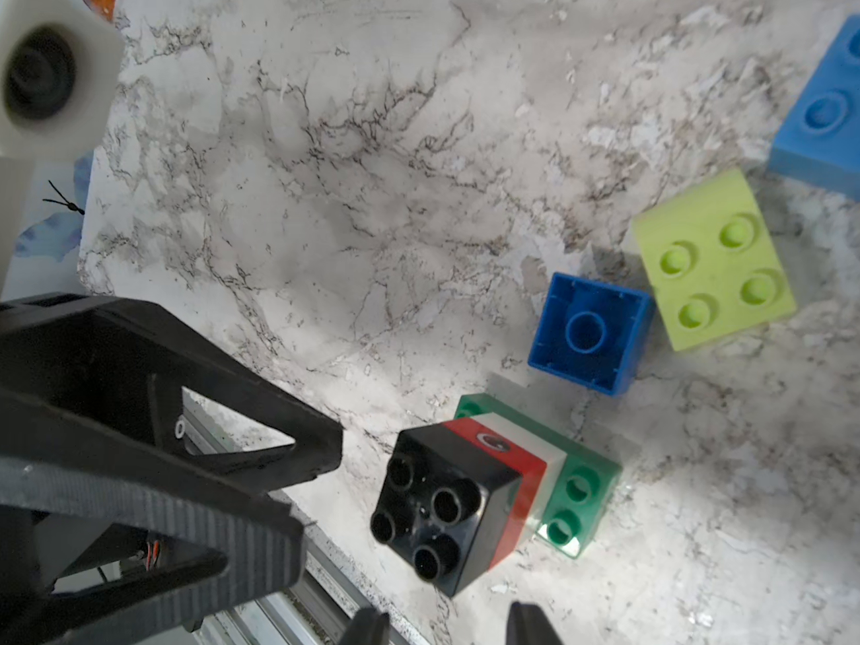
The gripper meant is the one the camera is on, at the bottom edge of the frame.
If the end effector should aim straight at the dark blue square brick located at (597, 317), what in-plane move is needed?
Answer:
right: 0.053 m, then up: 0.040 m
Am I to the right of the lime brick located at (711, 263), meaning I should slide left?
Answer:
no
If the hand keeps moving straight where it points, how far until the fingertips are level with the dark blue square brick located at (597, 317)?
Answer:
0.079 m
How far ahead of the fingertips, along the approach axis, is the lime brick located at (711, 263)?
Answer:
0.069 m
